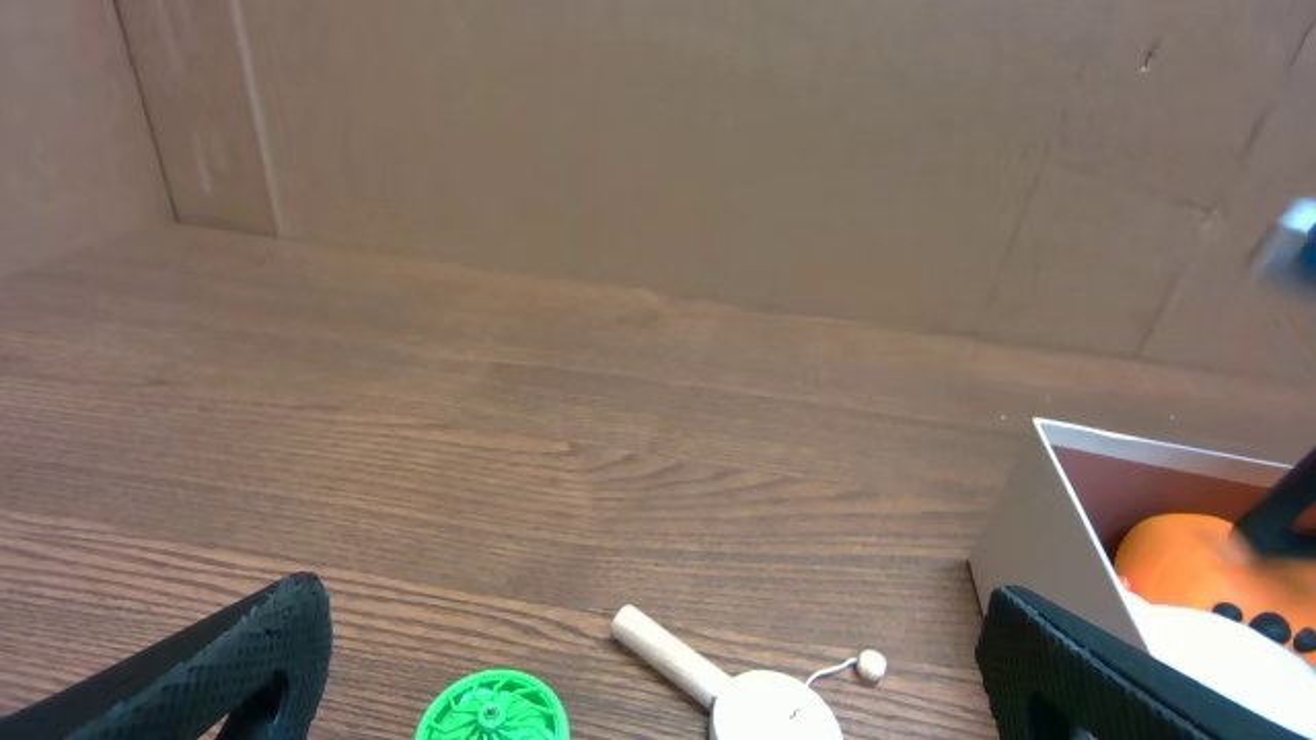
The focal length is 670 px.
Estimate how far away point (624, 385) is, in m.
0.473
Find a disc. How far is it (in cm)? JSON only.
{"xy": [500, 706], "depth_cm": 23.3}
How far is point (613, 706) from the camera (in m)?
0.263
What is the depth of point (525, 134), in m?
0.563
